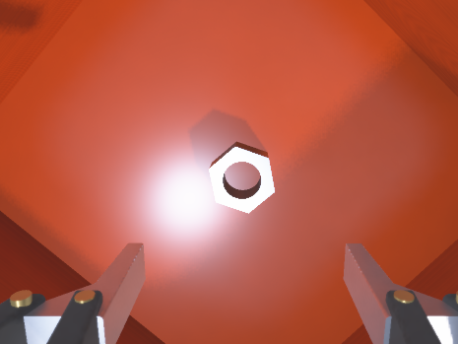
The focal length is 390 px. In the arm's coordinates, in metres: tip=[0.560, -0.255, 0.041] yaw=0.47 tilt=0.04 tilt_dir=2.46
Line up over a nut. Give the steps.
Nut: at (234, 194)
Where the gripper would land: (247, 181)
Error right in the picture ≈ -0.007 m
Error up in the picture ≈ -0.004 m
Picture right, in the arm's axes = (cos(yaw), sin(yaw)) = (cos(0.47), sin(0.47)) = (0.892, 0.453)
Picture up, in the arm's axes = (-sin(yaw), cos(yaw)) = (-0.453, 0.892)
Move = error right × picture right + error up × picture up = -0.007 × (0.892, 0.453) + (-0.004) × (-0.453, 0.892) = (-0.004, -0.007) m
Target = tip + move = (0.560, -0.255) + (-0.004, -0.007) = (0.556, -0.262) m
Distance to move = √((-0.004)² + (-0.007)²) = 0.008 m
Lined up to begin with (within 0.02 m)? 0.008 < 0.02, so yes
